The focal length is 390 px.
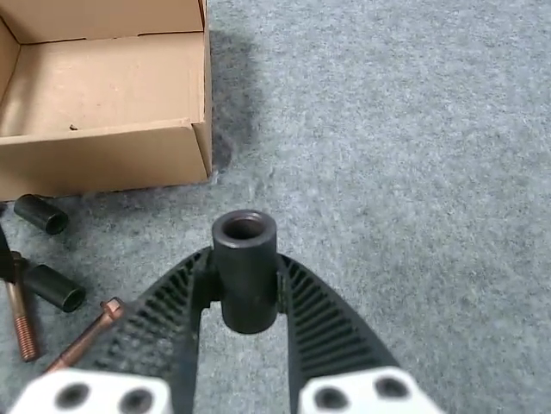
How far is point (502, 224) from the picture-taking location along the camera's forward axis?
27.6cm

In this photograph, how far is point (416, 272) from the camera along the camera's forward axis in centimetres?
26.2

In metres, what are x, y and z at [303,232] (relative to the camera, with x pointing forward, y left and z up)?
(0.280, -0.024, -0.022)

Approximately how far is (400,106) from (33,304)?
1.042 feet

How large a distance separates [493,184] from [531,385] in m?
0.138

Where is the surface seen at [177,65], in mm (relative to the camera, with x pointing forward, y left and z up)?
(367, 86, 127)

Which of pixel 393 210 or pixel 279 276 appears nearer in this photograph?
pixel 279 276

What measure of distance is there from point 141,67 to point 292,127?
159 mm

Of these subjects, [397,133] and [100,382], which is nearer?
[100,382]

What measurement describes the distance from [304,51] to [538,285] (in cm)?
26.9

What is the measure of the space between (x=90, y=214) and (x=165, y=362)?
24.0 centimetres

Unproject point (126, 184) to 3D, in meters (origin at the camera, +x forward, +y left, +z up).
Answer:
(0.296, 0.109, 0.014)

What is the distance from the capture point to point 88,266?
10.88 inches

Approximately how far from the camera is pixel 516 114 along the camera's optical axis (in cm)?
32.0

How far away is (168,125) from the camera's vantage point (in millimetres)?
249

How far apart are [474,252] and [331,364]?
221 millimetres

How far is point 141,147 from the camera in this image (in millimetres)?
263

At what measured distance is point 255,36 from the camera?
38.5 cm

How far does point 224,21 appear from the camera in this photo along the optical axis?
15.69 inches

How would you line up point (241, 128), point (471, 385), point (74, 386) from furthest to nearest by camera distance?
point (241, 128)
point (471, 385)
point (74, 386)

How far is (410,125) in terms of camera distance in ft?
1.056

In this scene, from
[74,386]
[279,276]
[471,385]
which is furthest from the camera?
[471,385]
